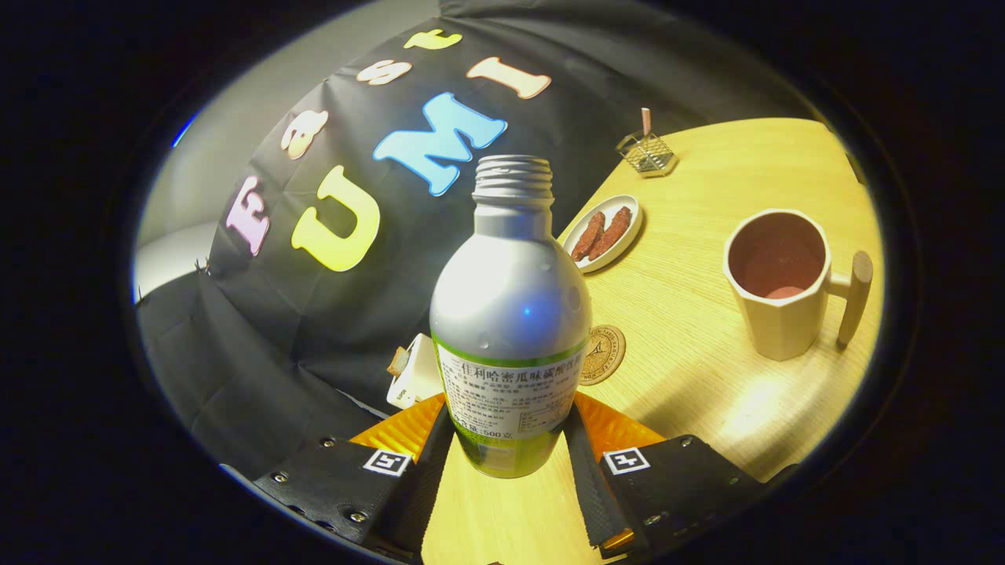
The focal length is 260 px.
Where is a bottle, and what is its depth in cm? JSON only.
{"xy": [510, 329], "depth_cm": 7.6}
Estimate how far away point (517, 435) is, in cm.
9.7
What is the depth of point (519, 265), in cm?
8.0
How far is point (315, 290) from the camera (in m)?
0.663
